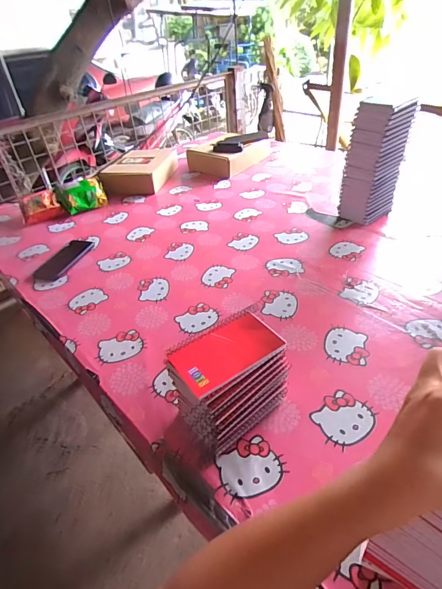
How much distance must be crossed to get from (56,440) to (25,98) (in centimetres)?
213.5

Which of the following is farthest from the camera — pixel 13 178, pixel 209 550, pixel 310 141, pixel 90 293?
pixel 310 141

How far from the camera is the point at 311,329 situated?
636 mm

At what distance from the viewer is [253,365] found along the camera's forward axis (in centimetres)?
42.0

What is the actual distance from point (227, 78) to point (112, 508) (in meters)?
1.961

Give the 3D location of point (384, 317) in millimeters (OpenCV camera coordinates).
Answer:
(302, 43, 642)

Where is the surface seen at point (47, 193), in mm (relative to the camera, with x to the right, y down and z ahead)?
(-540, -314, 1084)

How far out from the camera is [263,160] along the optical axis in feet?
4.482

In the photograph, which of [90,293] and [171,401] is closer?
[171,401]

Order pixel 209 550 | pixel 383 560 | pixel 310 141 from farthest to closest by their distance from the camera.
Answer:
1. pixel 310 141
2. pixel 383 560
3. pixel 209 550

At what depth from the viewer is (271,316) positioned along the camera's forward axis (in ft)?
2.195

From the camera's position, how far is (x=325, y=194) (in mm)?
1067

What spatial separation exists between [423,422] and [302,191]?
97.6 centimetres

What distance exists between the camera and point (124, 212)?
1089mm

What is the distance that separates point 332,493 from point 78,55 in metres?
2.652

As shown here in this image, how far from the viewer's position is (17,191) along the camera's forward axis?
124.9cm

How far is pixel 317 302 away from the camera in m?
0.691

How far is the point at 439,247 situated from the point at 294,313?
41.4 centimetres

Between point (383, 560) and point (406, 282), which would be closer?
point (383, 560)

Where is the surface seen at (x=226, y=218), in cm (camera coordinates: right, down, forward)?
(1.7, -22.0, 100.7)

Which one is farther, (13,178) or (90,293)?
(13,178)

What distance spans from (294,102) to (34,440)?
2.321 metres

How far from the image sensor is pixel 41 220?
3.464 feet
